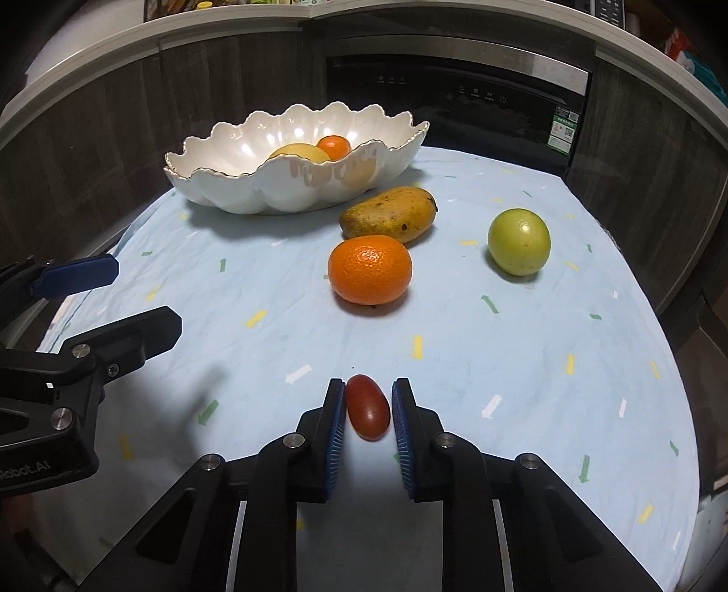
* **the spot at column 223, row 211/the spot at column 576, row 361 farther from lens:** the spot at column 223, row 211
* **distance from camera to the spot at column 573, row 494:** 4.7 centimeters
* **the spot at column 324, row 177 z-depth:** 18.0 centimeters
